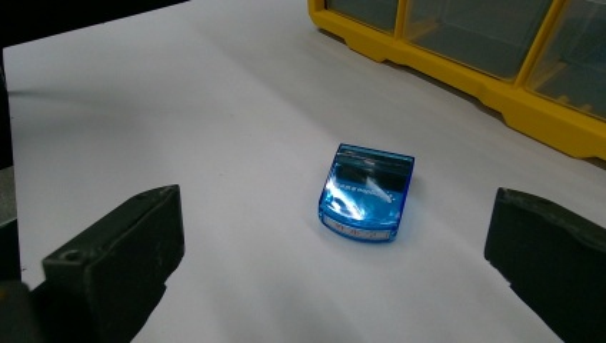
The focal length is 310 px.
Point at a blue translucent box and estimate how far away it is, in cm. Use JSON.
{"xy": [362, 199], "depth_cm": 17.9}
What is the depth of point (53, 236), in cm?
20.3
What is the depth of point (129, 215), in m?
0.070
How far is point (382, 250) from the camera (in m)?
0.176
